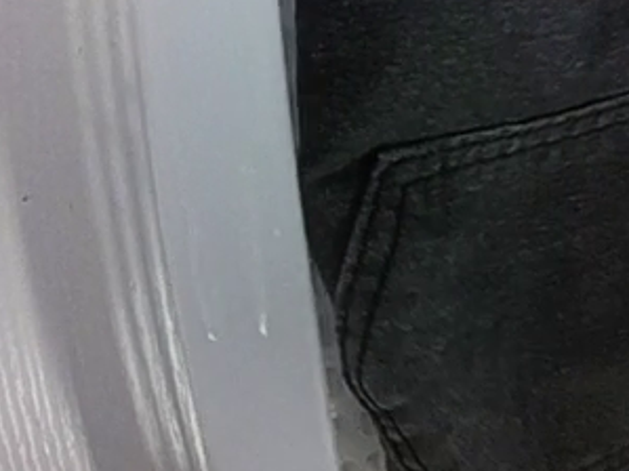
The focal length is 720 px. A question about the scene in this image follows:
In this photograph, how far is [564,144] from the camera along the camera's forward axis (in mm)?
179

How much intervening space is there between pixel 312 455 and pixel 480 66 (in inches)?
3.81

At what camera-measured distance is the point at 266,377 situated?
3.32 inches

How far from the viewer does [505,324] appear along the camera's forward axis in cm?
17.8

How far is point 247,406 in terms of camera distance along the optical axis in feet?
0.28

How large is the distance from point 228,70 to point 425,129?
8.4cm

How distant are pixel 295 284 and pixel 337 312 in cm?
7.2

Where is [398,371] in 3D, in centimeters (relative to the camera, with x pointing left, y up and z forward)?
(-1.8, -3.0, 15.5)

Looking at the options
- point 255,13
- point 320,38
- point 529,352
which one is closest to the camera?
point 255,13

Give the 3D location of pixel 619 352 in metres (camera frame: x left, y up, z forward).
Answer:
(-0.088, -0.036, 0.196)

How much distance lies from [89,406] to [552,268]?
0.13 metres

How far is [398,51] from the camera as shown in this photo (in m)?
0.14

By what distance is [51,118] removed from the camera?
0.548 ft

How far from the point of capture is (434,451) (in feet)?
0.52

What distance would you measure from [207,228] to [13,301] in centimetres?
11.2

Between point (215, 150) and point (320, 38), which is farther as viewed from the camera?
point (320, 38)

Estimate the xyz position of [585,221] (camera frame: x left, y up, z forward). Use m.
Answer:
(-0.075, 0.003, 0.189)

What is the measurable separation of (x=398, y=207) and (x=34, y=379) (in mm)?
103

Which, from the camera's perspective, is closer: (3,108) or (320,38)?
(320,38)

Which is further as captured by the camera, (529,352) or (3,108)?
(529,352)

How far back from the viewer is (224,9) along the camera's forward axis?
0.249 feet

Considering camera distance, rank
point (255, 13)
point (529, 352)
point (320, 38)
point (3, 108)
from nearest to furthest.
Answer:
point (255, 13)
point (320, 38)
point (3, 108)
point (529, 352)

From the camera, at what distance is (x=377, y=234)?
0.15 meters
